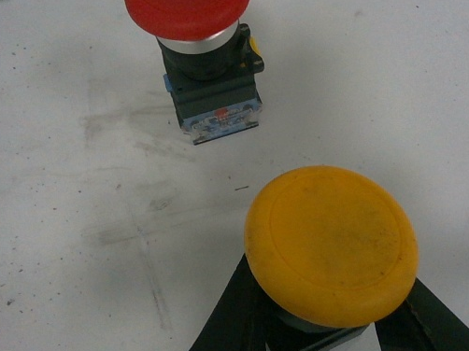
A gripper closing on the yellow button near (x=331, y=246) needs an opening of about 35mm.
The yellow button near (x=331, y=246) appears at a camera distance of 71mm.
